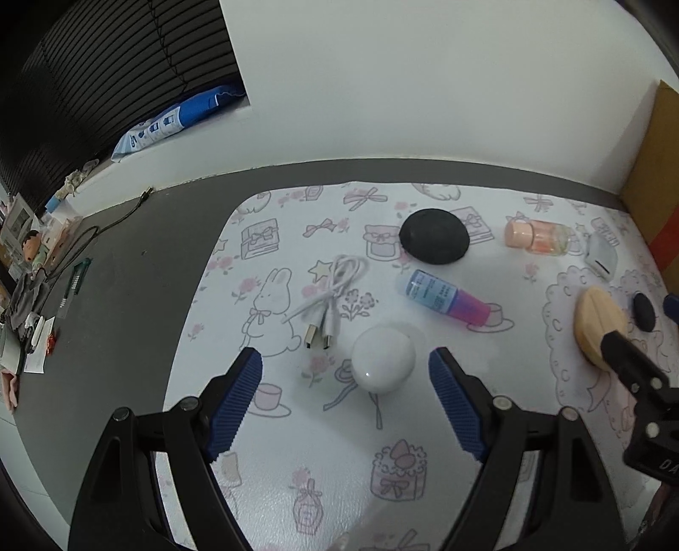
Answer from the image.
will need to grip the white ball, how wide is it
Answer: 0.033 m
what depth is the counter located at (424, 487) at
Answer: 0.105 m
